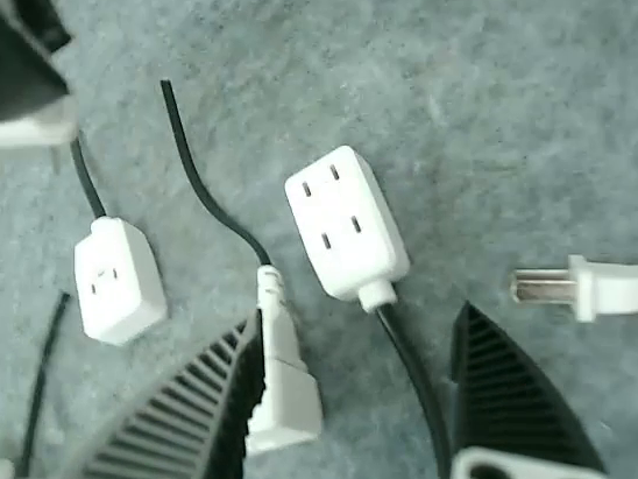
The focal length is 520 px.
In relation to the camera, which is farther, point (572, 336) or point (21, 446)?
point (21, 446)

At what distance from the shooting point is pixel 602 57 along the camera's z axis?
0.178 meters

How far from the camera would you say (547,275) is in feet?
0.476

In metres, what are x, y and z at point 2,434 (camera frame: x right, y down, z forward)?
(-0.144, 0.089, 0.241)

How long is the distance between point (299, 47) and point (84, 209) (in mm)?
140

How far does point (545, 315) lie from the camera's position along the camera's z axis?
15.4 centimetres

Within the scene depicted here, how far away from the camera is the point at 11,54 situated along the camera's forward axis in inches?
2.91

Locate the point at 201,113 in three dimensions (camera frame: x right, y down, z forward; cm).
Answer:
(-5.9, -6.3, 26.3)

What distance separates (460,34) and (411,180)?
0.213ft

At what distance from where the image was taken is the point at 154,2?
32.6 cm

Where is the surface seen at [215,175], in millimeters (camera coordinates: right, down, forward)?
(-47, -30, 241)

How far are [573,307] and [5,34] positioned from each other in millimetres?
138

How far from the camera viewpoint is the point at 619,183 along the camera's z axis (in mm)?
160

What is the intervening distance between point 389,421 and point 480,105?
0.377 ft

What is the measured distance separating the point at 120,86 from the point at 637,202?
27.1 cm

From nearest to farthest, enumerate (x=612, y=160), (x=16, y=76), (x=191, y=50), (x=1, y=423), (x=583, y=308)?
(x=16, y=76)
(x=583, y=308)
(x=612, y=160)
(x=1, y=423)
(x=191, y=50)

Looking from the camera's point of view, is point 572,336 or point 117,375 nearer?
point 572,336

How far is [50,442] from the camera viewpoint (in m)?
0.225

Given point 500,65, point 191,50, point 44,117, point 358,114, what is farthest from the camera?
point 191,50

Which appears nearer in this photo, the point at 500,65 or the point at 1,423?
the point at 500,65

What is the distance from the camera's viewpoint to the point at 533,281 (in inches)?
5.71

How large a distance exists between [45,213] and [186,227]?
0.108 metres

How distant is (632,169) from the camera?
0.160 m
